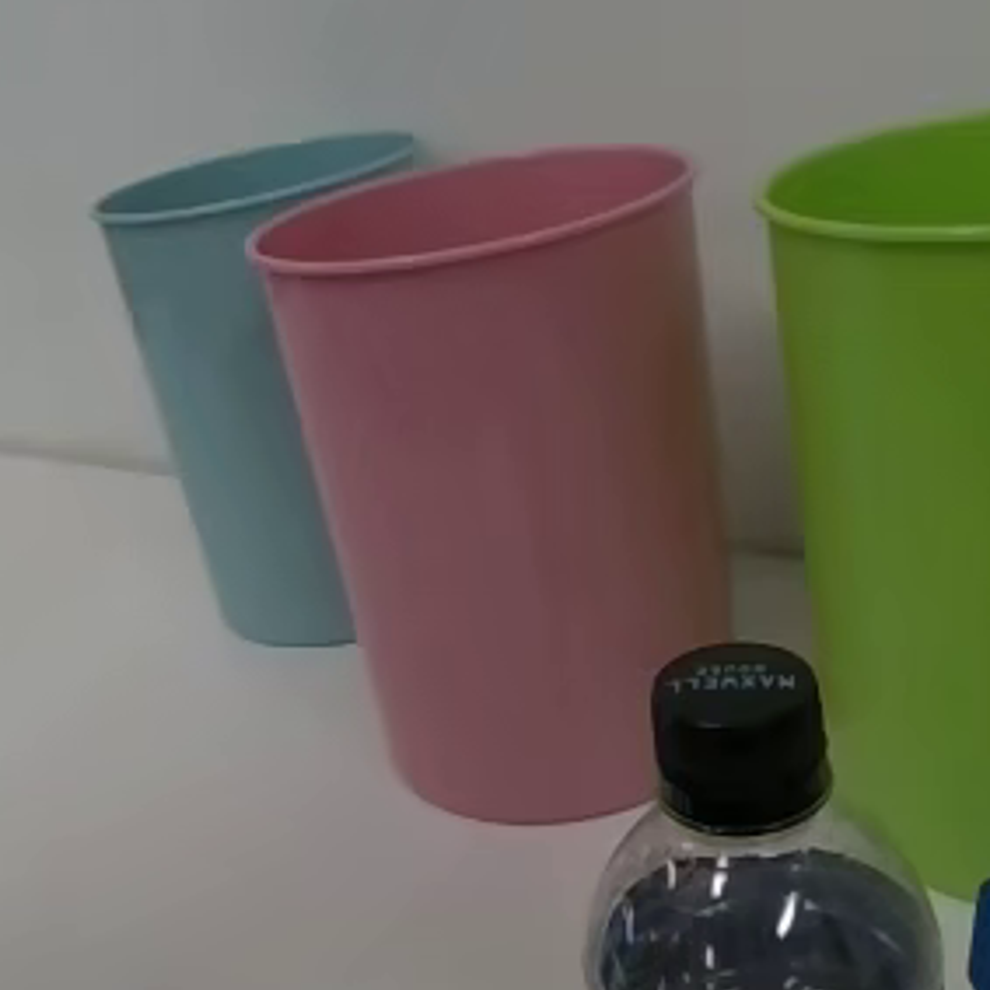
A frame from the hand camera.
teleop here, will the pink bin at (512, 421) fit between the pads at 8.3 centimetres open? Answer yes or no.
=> No
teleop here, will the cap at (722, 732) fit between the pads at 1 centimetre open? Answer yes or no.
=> No
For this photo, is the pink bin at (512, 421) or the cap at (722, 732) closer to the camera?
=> cap
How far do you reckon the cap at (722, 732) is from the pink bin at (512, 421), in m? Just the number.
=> 0.235
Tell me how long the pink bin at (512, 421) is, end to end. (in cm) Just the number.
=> 26.7
